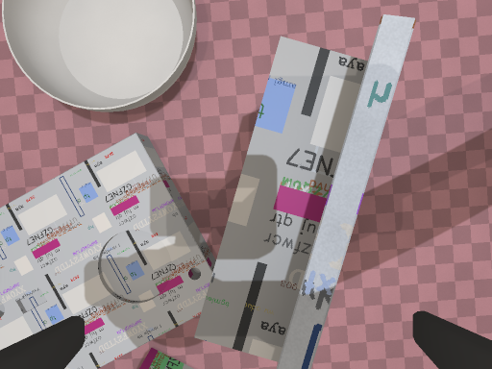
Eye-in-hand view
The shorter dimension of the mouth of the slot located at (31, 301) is 10 millimetres.
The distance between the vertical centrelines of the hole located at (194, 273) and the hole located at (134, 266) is 40 millimetres.
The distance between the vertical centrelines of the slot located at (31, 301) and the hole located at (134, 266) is 74 millimetres.
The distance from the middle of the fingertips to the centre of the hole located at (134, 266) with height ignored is 78 millimetres.
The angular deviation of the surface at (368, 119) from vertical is 74 degrees.
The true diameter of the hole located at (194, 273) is 8 millimetres.
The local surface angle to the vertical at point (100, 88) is 89 degrees.
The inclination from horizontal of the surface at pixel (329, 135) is 0 degrees.
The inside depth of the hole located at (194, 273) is 16 millimetres.
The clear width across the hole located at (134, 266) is 49 millimetres.
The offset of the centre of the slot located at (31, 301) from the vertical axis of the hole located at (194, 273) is 111 millimetres.
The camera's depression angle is 88 degrees.
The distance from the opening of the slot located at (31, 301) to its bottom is 4 millimetres.
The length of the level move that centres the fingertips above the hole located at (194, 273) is 42 millimetres.
